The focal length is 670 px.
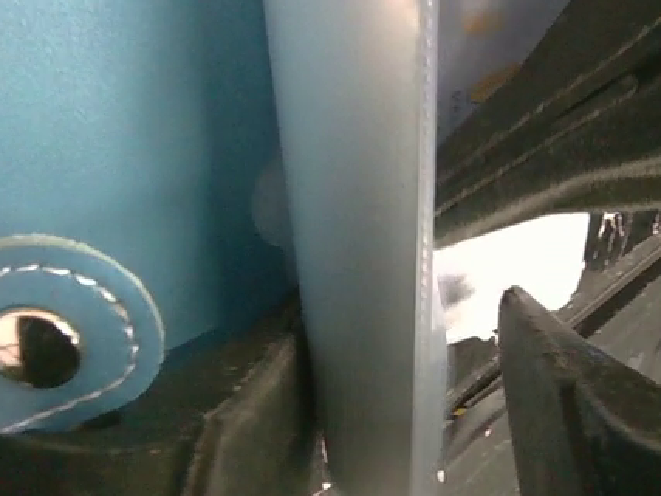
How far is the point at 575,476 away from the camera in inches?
2.71

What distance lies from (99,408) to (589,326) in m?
0.249

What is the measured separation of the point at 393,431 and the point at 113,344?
0.053 meters

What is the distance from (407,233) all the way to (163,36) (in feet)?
0.148

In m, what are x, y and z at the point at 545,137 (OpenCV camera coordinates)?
(0.033, -0.017, 0.098)

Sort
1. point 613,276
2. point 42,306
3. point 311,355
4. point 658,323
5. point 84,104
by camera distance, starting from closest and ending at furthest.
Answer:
point 42,306, point 84,104, point 311,355, point 613,276, point 658,323

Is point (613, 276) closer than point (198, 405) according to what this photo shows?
No

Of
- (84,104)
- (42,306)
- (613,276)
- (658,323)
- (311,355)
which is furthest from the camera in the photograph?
(658,323)

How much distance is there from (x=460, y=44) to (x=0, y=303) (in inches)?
3.07

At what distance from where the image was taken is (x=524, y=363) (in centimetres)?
10.3

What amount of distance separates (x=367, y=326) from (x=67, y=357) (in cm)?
4.4

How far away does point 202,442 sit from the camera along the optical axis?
68 mm

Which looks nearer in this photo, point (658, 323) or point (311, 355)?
point (311, 355)

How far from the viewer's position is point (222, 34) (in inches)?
4.07

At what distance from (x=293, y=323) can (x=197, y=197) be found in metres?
0.027

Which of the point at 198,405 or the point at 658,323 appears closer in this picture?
the point at 198,405

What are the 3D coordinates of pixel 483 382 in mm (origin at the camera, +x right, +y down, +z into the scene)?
(54, 47, 232)

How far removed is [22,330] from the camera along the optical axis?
77mm

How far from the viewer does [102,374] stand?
81mm

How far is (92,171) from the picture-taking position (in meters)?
0.101

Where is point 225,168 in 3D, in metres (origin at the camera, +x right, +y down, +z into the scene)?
(-0.017, -0.013, 0.113)

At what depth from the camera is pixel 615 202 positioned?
123 mm

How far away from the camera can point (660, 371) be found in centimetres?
37.3
